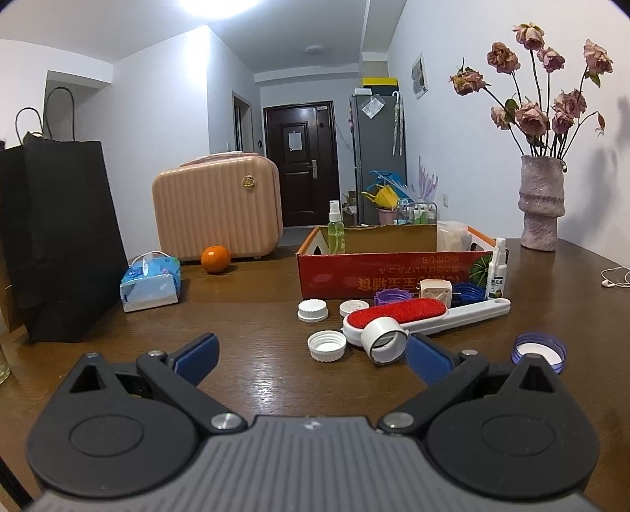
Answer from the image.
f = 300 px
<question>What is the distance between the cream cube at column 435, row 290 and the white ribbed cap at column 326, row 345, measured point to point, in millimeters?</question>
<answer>162 mm</answer>
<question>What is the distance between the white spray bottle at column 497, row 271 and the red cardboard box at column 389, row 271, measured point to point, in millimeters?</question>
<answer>158 mm</answer>
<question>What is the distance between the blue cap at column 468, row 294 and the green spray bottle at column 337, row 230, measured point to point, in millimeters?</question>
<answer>294 mm</answer>
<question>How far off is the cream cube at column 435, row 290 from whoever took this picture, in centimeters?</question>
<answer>35.7 cm</answer>
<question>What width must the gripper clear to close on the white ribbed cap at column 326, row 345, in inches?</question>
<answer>1.6 in</answer>
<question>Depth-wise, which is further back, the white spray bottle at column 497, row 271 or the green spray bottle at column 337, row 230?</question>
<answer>The green spray bottle</answer>
